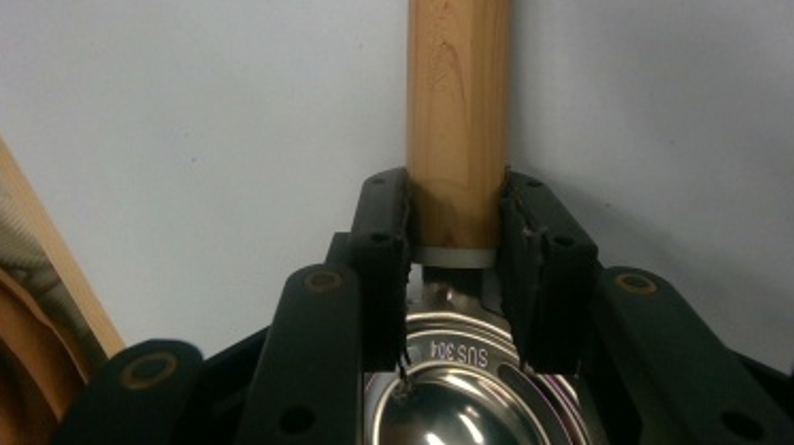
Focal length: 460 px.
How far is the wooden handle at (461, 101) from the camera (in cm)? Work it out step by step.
Physical size ≈ 2.0 cm
Edge pixels: (407, 101), (507, 101)
Size in the image = 507 − 407 = 100 px
Distance = focal length × physical size ÷ size in the image = 460 × 2.0 ÷ 100 = 9.2 cm
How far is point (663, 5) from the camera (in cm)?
10.0
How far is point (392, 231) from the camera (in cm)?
7.8
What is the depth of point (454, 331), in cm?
9.0
